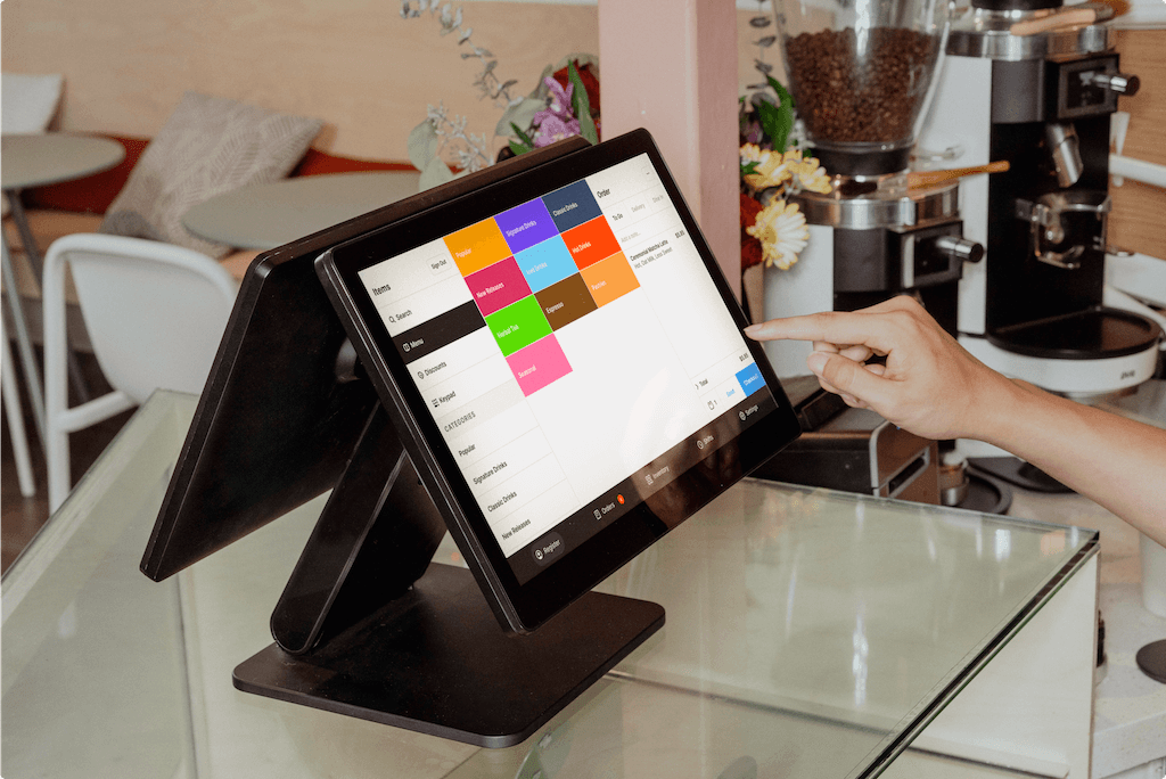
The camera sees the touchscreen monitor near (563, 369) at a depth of 106.4 centimetres.
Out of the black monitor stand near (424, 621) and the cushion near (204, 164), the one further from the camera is the cushion.
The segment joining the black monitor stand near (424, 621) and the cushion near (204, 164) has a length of 239.7 centimetres.
